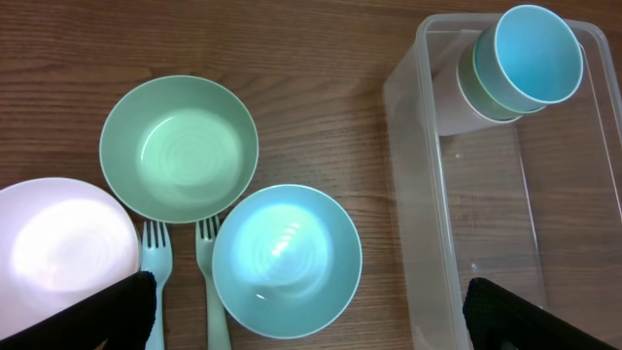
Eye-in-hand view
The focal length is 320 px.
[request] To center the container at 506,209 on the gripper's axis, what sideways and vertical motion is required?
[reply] 0.22 m to the right; 0.11 m down.
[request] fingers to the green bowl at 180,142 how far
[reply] 0.24 m.
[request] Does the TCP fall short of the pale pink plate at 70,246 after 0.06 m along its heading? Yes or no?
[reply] Yes.
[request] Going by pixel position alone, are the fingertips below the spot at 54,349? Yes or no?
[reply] No.
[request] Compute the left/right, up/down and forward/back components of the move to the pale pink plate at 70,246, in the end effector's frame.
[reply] 0.20 m to the left; 0.09 m down; 0.14 m forward.
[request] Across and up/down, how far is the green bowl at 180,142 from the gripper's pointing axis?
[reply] 0.12 m to the left; 0.03 m down.
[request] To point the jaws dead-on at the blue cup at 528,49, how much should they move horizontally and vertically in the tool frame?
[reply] 0.17 m to the right; 0.05 m up.
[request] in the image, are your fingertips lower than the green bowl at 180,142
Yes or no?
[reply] Yes.
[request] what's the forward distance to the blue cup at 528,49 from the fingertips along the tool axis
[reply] 0.20 m.
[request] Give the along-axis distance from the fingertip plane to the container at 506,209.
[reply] 0.23 m.
